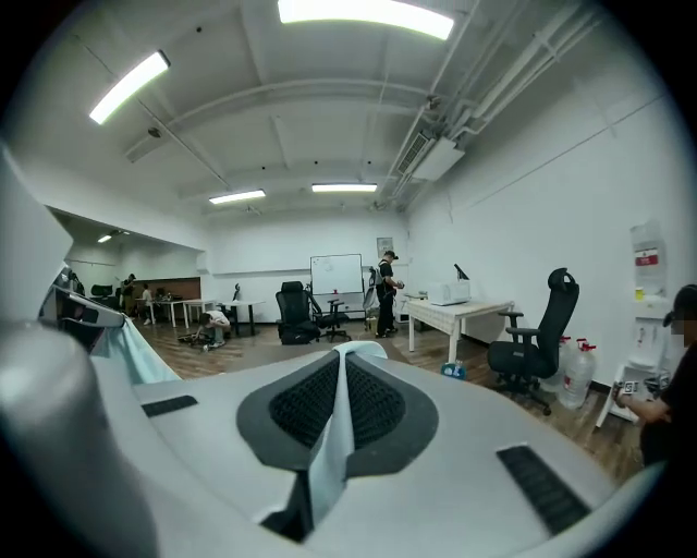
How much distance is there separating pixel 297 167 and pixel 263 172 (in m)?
0.733

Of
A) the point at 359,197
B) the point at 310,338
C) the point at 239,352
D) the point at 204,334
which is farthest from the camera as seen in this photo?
the point at 359,197

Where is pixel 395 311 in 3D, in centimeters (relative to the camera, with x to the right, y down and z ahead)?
(139.8, 100.2, 427.1)

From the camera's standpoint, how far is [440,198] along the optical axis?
2814 millimetres

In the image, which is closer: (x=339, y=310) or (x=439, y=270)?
(x=439, y=270)

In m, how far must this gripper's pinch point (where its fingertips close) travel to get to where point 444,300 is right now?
2.021

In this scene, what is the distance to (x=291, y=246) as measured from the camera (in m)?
4.251

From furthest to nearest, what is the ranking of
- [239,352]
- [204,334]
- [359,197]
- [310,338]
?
1. [359,197]
2. [204,334]
3. [239,352]
4. [310,338]

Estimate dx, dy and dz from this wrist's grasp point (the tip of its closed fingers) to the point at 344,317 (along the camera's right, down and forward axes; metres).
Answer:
(0.020, 0.736, 2.809)

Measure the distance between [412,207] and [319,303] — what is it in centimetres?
343.8

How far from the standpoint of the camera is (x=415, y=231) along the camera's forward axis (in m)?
3.935

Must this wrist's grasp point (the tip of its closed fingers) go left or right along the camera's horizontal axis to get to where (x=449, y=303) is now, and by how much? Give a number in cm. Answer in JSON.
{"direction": "right", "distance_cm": 125.3}

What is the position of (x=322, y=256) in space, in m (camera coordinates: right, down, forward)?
(-0.499, -0.411, 3.869)

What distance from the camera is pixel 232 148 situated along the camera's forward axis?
2.166 meters

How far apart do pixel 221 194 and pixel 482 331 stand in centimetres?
551.2

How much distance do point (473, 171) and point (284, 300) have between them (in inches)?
139.37

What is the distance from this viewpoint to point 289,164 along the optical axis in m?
2.747

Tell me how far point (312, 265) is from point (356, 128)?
291.4 cm

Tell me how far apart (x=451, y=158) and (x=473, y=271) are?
1.760 m

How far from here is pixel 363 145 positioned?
2.498 m

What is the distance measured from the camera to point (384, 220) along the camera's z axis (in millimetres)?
4391

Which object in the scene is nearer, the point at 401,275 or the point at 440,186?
the point at 440,186

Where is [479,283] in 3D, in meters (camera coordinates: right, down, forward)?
(2.027, 0.148, 2.055)

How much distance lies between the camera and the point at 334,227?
14.170ft

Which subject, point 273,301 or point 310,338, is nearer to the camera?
point 310,338

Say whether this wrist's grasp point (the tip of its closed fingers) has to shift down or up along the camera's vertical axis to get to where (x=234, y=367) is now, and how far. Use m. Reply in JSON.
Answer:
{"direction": "down", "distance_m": 0.365}

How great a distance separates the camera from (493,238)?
1744 millimetres
